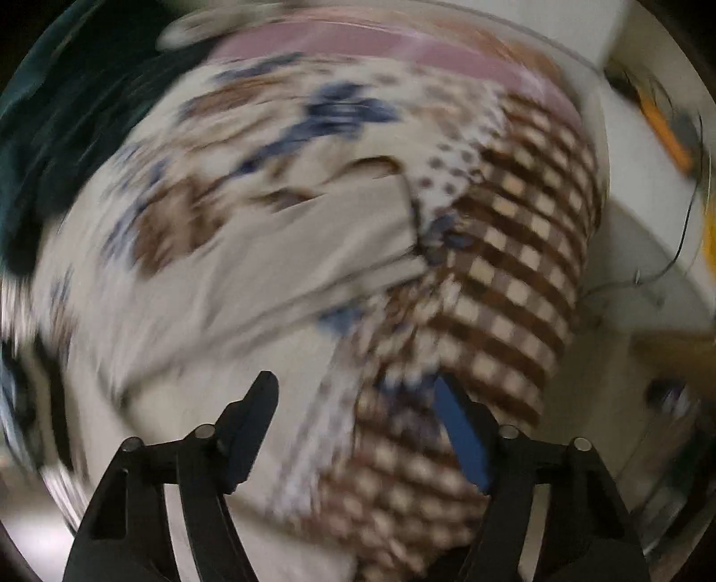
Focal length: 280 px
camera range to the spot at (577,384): 47.4 cm
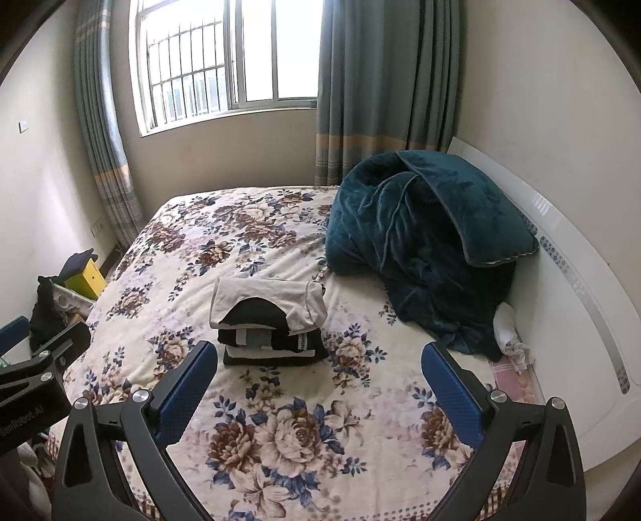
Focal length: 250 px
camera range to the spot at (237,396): 58.1 cm
